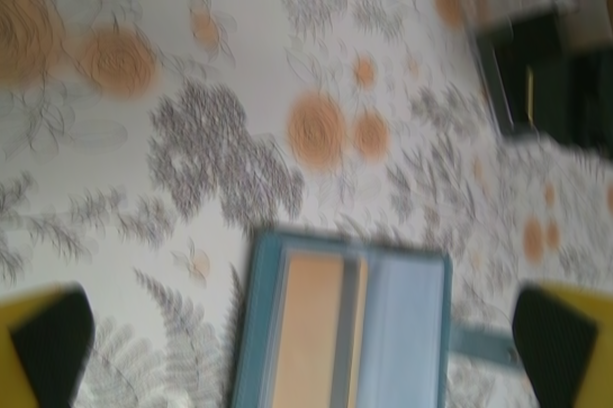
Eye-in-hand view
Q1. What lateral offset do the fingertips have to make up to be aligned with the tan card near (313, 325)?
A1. 7 mm right, more or less.

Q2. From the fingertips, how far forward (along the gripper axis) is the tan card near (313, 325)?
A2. The tan card near (313, 325): 82 mm.

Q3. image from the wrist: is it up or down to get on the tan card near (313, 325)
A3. That's a move down.

